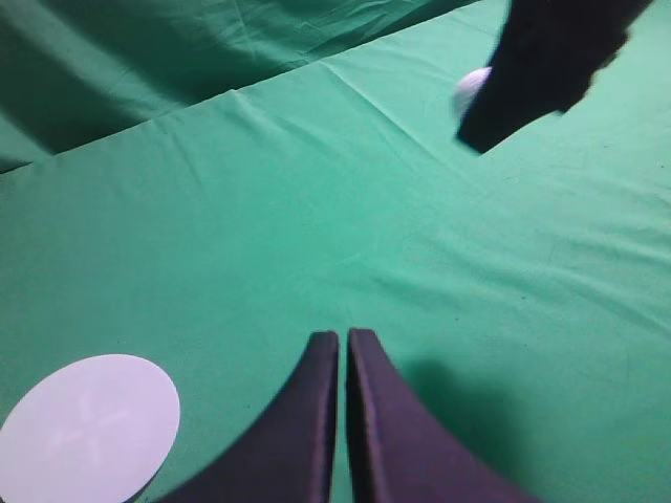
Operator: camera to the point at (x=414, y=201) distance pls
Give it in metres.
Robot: 0.488
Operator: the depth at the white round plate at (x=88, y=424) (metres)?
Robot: 0.357
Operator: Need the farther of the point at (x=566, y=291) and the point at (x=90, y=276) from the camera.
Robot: point at (x=90, y=276)
